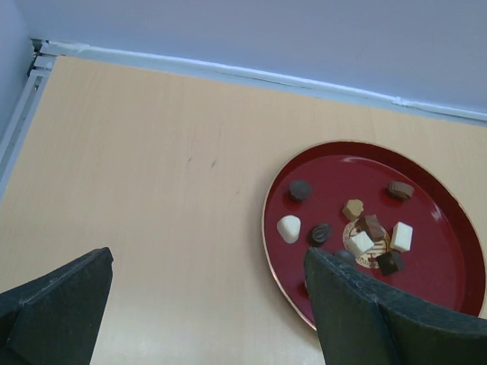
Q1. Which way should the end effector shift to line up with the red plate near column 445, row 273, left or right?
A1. Right.

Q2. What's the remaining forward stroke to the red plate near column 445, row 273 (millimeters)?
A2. 150 mm.

